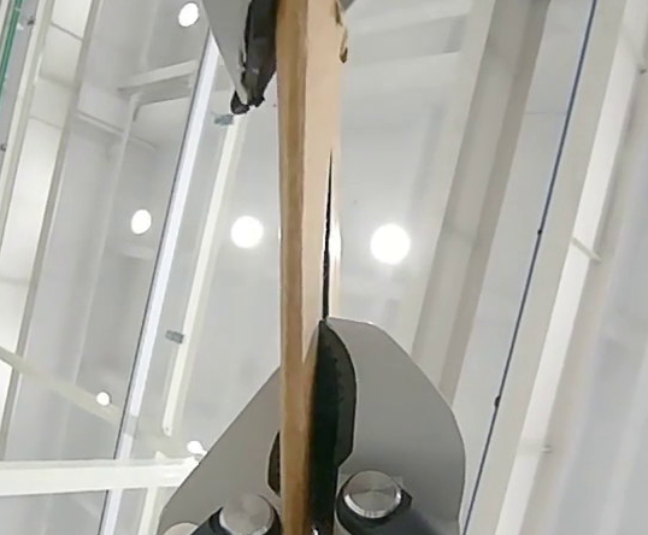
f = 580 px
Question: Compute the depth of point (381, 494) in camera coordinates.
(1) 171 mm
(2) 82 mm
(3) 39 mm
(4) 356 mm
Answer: (2) 82 mm

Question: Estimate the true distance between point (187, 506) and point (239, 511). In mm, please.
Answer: 11 mm

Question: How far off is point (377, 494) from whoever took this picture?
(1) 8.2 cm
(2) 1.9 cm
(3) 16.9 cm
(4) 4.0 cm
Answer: (1) 8.2 cm

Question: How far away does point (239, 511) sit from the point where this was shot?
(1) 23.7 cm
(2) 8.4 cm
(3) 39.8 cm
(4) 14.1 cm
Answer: (2) 8.4 cm

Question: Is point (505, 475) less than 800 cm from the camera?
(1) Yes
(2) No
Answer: (1) Yes

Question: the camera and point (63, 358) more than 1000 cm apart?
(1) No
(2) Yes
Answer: (1) No

